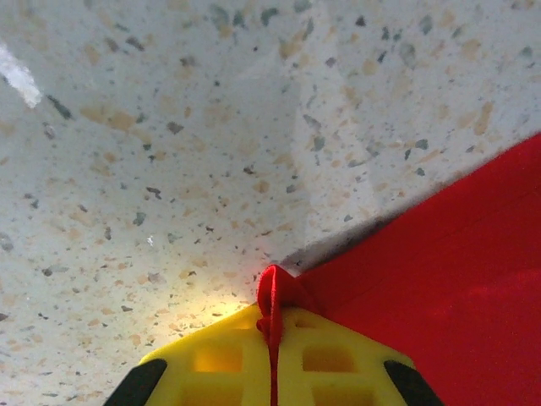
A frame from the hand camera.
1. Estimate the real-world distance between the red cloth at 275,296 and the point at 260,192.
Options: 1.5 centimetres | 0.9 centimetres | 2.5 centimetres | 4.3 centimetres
2.5 centimetres
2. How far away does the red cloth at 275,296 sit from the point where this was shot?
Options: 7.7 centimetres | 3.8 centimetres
7.7 centimetres
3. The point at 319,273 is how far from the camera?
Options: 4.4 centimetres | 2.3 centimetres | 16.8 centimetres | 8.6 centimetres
8.6 centimetres
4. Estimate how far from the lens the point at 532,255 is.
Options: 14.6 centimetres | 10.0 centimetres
10.0 centimetres
